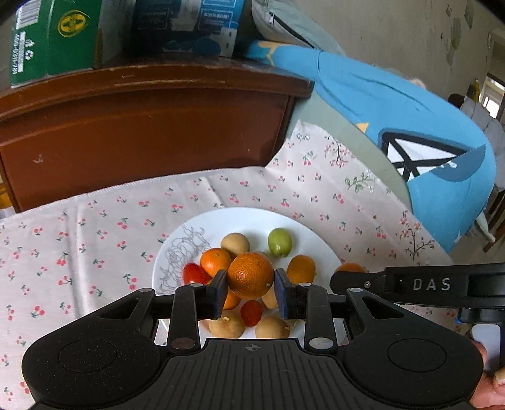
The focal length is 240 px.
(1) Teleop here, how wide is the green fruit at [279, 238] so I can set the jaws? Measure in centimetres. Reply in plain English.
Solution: The green fruit at [279, 238] is roughly 2.7 cm across.
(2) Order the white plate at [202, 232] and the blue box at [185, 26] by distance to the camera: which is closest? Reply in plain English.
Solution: Of the white plate at [202, 232] and the blue box at [185, 26], the camera is closer to the white plate.
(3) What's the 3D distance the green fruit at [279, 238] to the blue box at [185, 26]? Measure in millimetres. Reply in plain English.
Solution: Measured in 3D, the distance from the green fruit at [279, 238] to the blue box at [185, 26] is 456 mm.
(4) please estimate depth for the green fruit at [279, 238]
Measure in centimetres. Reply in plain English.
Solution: In this image, the depth of the green fruit at [279, 238] is roughly 25.5 cm.
